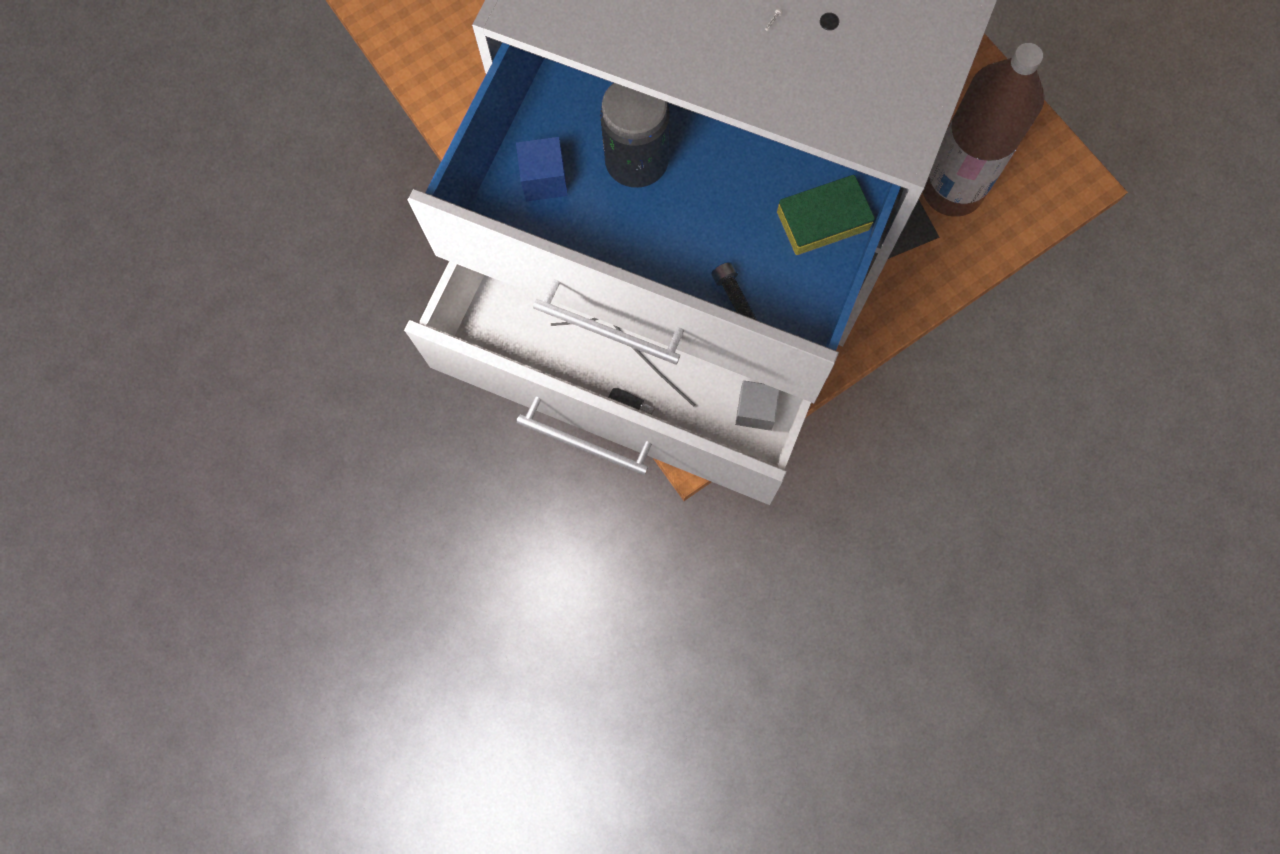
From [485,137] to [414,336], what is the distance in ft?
0.731

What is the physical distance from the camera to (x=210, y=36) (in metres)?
2.383

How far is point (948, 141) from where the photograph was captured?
1334mm

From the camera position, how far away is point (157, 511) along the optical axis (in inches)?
82.95

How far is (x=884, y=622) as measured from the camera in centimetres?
202.5

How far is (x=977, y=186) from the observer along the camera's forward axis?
137.0cm

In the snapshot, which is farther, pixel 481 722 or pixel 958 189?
pixel 481 722

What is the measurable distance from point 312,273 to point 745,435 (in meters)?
1.345

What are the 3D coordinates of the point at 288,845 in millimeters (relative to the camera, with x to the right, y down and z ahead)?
(-649, 772, 1943)

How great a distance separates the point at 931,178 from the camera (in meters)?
1.420

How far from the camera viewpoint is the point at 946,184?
139.1 cm

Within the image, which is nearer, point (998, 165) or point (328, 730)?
point (998, 165)

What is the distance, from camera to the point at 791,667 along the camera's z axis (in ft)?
6.585

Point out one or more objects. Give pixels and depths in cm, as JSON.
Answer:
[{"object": "bolt", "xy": [732, 288], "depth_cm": 108.8}, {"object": "cube", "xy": [757, 405], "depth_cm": 118.2}]

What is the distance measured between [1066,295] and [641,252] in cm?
138.9

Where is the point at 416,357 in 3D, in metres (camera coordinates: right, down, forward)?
(-0.463, -0.144, 2.180)

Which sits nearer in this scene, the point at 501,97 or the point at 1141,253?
the point at 501,97

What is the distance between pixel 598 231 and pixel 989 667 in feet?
4.289
